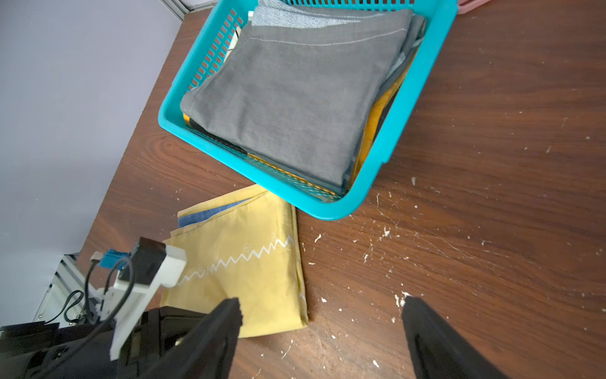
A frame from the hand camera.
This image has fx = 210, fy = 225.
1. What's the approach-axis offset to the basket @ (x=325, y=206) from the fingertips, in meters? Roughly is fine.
0.09 meters
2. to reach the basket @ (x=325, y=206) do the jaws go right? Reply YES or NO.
YES
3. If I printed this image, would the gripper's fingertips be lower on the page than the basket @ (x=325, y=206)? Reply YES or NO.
YES
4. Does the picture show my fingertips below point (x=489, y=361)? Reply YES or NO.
NO
